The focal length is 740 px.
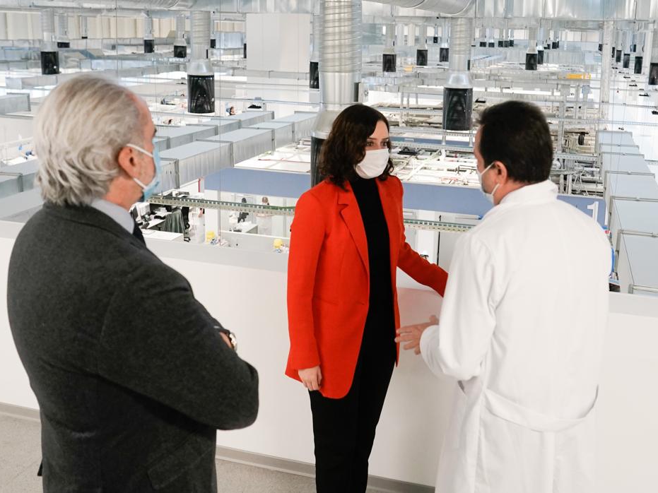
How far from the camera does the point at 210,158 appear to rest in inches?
262

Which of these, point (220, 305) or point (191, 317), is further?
point (220, 305)

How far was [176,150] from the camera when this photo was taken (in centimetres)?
655

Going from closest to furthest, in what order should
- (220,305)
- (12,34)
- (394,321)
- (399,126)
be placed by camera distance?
1. (394,321)
2. (220,305)
3. (399,126)
4. (12,34)

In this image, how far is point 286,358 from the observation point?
8.40ft

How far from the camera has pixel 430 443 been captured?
2.45 metres

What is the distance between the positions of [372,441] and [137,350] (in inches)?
47.4

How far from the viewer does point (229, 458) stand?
2741 millimetres

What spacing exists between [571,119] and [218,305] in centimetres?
763

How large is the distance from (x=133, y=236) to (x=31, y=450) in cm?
194

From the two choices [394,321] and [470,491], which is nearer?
[470,491]

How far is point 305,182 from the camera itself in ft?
24.5

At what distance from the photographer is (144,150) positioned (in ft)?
3.89

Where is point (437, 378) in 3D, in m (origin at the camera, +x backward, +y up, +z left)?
(-2.37, -0.43, -0.35)

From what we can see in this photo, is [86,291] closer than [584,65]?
Yes

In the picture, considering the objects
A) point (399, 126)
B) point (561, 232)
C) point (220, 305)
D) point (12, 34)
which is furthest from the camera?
point (12, 34)

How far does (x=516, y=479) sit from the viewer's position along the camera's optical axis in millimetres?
1584

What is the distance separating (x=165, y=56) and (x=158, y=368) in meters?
19.7

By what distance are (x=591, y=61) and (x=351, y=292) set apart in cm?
2586

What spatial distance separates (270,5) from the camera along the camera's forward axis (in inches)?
374

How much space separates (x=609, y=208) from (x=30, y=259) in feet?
14.7

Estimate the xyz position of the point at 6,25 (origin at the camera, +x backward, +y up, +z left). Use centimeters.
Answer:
(-2259, 665, 967)

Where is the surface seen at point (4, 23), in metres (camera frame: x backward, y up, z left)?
(-22.57, 6.69, 9.71)
